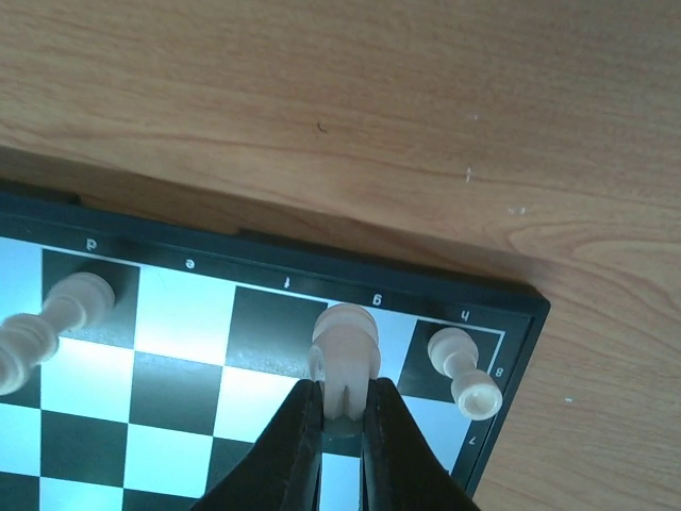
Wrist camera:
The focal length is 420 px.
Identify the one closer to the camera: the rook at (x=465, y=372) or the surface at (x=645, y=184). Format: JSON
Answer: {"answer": "rook at (x=465, y=372)"}
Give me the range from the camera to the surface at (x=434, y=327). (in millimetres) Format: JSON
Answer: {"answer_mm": 147}
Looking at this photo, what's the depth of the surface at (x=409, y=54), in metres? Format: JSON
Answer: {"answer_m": 0.135}
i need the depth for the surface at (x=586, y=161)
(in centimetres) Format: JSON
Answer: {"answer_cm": 14.8}
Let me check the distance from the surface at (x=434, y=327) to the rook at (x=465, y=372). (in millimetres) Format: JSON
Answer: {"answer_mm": 23}
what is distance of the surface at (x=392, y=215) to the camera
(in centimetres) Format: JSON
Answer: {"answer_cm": 15.1}
